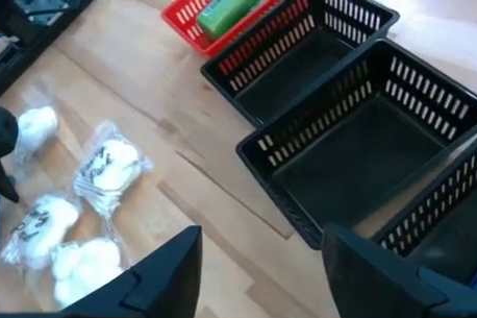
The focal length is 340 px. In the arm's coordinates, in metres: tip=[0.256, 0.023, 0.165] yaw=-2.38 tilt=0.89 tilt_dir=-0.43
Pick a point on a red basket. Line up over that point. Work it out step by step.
Red basket: at (186, 21)
Spot straight below the gripper: (349, 304)
Gap right in the image ≈ -0.145 m
Gap up in the image ≈ 0.338 m
Image right, in the arm's axes = (cos(yaw), sin(yaw)) = (cos(-2.38), sin(-2.38)) = (-0.724, -0.690)
Image up, in the arm's axes = (-sin(yaw), cos(yaw)) = (0.690, -0.724)
Move = gap right * image right + gap up * image up = -0.145 * (-0.724, -0.690) + 0.338 * (0.690, -0.724) = (0.338, -0.145) m
Target = tip + move = (0.256, 0.023) + (0.338, -0.145) = (0.594, -0.122) m
Length of the move = sqrt(0.338^2 + (-0.145)^2) = 0.368 m
Lined up before moving (within 0.02 m)? 0.368 >= 0.02, so no
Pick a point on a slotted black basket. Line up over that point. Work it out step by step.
Slotted black basket: at (270, 67)
Spot straight below the gripper: (349, 304)
Gap right in the image ≈ -0.050 m
Gap up in the image ≈ 0.251 m
Image right, in the arm's axes = (cos(yaw), sin(yaw)) = (cos(-2.38), sin(-2.38)) = (-0.724, -0.690)
Image up, in the arm's axes = (-sin(yaw), cos(yaw)) = (0.690, -0.724)
Move = gap right * image right + gap up * image up = -0.050 * (-0.724, -0.690) + 0.251 * (0.690, -0.724) = (0.209, -0.147) m
Target = tip + move = (0.256, 0.023) + (0.209, -0.147) = (0.465, -0.124) m
Length of the move = sqrt(0.209^2 + (-0.147)^2) = 0.256 m
Lined up before moving (within 0.02 m)? 0.256 >= 0.02, so no
